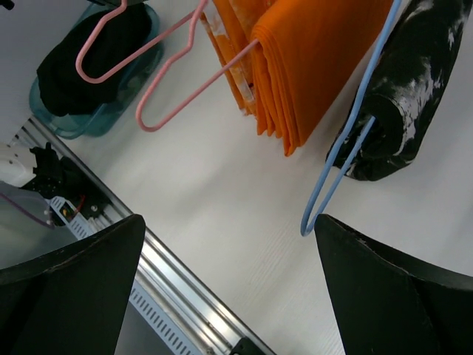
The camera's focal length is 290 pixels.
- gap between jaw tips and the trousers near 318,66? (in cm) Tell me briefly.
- 31.3 cm in a straight line.
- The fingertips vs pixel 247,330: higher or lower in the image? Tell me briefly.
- In the image, the fingertips appear higher than pixel 247,330.
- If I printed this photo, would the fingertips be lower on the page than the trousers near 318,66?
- Yes.
